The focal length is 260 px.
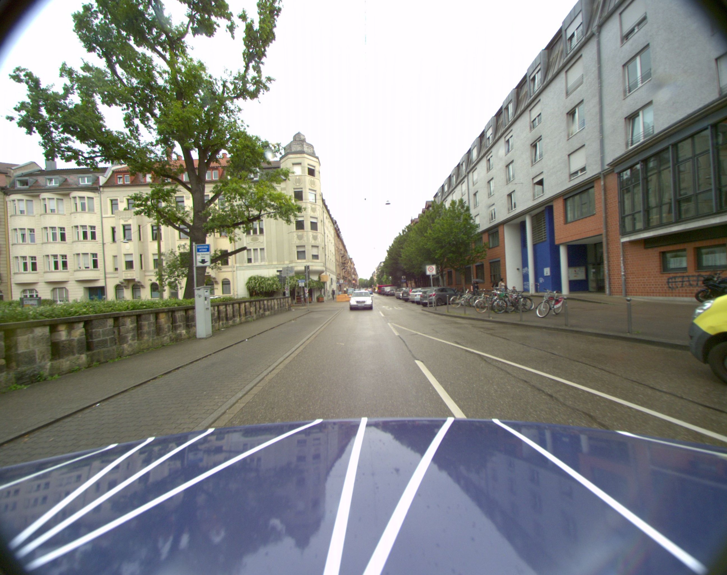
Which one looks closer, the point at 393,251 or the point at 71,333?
the point at 71,333

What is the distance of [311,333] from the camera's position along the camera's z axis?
384 inches

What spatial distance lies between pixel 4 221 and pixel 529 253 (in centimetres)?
6032

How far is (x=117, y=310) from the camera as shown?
21.9 feet

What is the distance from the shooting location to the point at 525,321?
10551 mm

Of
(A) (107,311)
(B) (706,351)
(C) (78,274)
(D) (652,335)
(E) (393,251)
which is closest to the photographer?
(B) (706,351)

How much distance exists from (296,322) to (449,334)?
314 inches

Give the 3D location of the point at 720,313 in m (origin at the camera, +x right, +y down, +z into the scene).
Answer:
(5.08, 0.33, 3.65)

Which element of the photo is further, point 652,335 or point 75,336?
point 652,335

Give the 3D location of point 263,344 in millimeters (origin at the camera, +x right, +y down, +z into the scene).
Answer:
(-3286, 1740, 8248)

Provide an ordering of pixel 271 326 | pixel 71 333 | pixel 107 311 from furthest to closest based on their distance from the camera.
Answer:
pixel 271 326 → pixel 107 311 → pixel 71 333

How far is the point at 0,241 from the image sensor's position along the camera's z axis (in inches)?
1255

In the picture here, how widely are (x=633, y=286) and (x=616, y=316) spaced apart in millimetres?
5311

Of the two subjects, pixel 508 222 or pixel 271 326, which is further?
pixel 508 222

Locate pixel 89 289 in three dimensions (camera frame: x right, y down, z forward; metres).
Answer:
(-35.44, -0.06, 32.83)

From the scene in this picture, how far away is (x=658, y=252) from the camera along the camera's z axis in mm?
12148

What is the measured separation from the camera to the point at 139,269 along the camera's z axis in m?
31.7

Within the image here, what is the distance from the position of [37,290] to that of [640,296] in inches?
2327

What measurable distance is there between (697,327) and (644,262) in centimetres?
1284

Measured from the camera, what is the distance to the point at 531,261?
2173cm

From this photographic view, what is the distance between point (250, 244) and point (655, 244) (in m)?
34.9

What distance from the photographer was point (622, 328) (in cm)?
799

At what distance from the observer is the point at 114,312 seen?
6.60 metres
